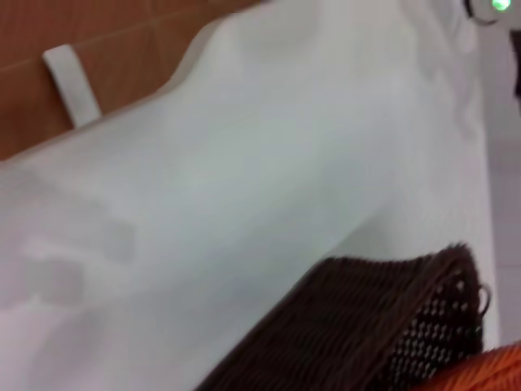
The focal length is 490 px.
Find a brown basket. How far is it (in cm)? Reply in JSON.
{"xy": [361, 325], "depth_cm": 27.1}
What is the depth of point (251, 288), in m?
0.325
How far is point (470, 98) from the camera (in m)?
0.575
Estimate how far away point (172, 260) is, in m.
0.276
